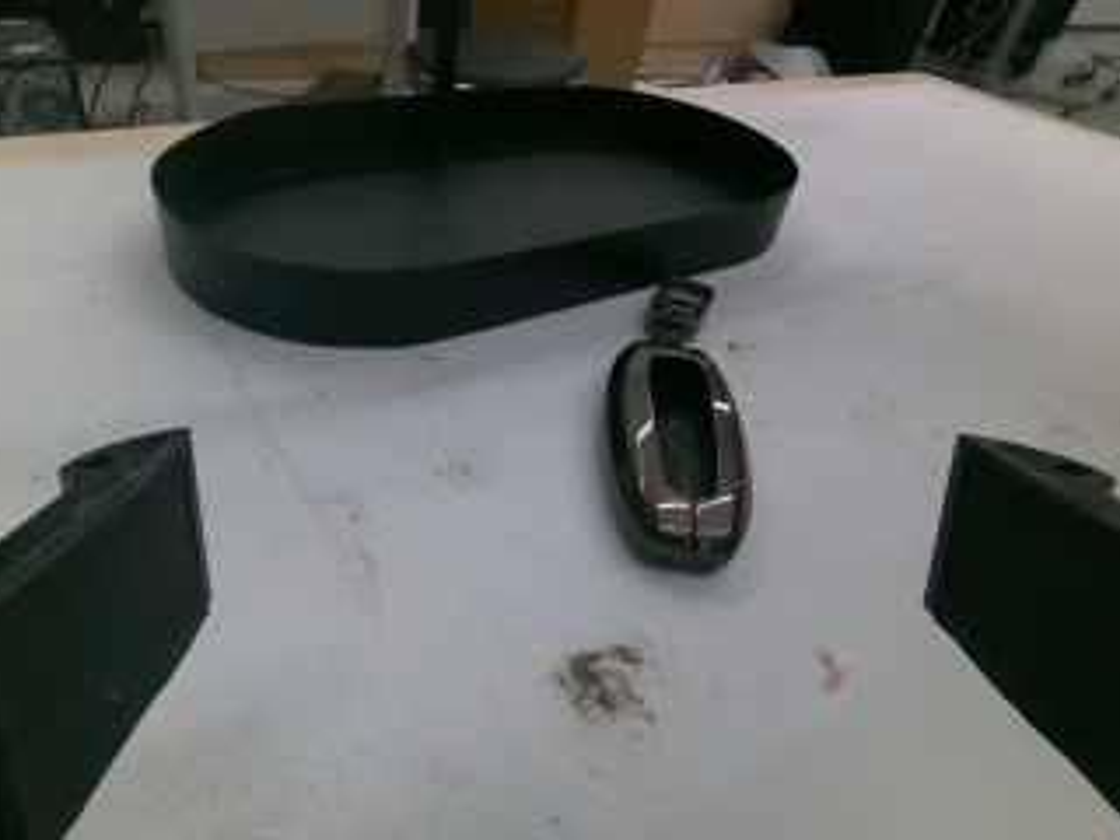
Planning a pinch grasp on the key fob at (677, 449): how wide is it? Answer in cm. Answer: Around 3.8cm across.
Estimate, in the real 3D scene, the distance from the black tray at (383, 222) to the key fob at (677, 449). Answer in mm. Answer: About 182mm, straight-line.
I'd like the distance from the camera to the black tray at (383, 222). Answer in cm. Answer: About 33.4cm.
